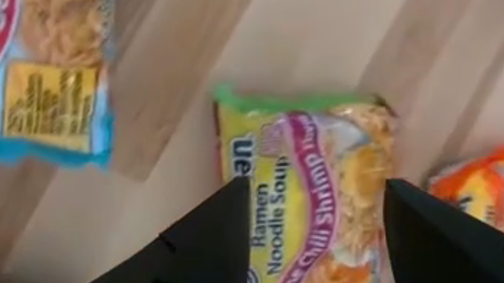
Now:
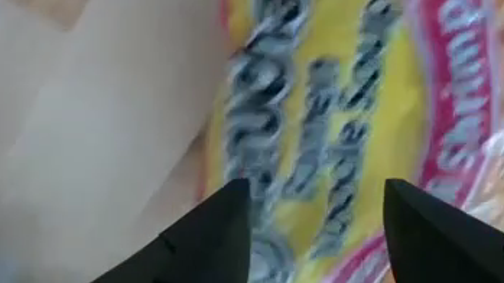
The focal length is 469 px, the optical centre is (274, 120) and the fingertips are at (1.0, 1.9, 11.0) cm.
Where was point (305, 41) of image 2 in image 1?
[254, 178]
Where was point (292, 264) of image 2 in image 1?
[258, 281]
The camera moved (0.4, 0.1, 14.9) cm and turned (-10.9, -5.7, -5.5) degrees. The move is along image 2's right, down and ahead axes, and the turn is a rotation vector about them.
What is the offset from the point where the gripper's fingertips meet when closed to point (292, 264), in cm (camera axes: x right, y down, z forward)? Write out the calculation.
Match in image 1: (258, 281)
Lens distortion: small
Corrected for the turn = (258, 281) rotated by (10.9, 5.7, 5.5) degrees = (294, 186)
Parallax in y = 186 - 264 = -78 px
Pixels from centre = 186 - 120 = 66 px
Depth = (focal length * move down - pixels from centre * move ahead) / parallax = (469 * 0.1 - 66 * 14.9) / (-78) = (46.9 - 983.4) / (-78) = -936.5 / (-78) = 12.0 cm
Right of the camera = (x - centre x) * depth / focal length = (292 - 274) * 12.0 / 469 = 0.5 cm
Down from the camera = (y - centre y) * depth / focal length = (264 - 120) * 12.0 / 469 = 3.7 cm
From the fingertips = (right, down, depth) - fingertips = (0.5, 3.7, 12.0) - (1.0, 1.9, 11.0) = (-0.5, 1.8, 1.0) cm
Between the fingers? no
